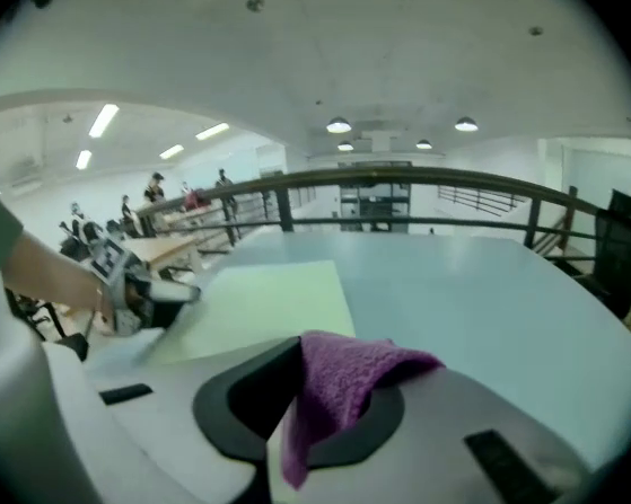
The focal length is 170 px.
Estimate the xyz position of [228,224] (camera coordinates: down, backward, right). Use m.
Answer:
(-0.170, -0.971, -0.539)

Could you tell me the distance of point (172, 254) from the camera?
737 mm

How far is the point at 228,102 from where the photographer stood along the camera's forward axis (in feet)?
6.421

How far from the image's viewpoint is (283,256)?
533 mm

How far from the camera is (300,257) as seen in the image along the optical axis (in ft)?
1.707

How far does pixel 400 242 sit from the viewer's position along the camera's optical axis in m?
0.573

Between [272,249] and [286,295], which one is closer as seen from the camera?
[286,295]

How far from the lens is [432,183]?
659 mm

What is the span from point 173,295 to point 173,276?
173.7cm

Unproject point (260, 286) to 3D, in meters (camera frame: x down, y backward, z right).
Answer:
(0.062, -0.285, -0.097)

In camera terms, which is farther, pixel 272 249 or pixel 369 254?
pixel 272 249

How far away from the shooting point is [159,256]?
0.663 m

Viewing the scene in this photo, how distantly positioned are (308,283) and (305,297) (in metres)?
0.035

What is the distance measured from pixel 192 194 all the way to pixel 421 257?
123.3 centimetres

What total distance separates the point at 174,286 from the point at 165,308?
5.4 cm

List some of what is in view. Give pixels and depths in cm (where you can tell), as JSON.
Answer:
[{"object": "cloth", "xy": [352, 380]}, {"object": "board", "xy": [269, 301], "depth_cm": 24.8}]

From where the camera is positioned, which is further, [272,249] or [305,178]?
[305,178]

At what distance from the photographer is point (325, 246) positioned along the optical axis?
23.16 inches
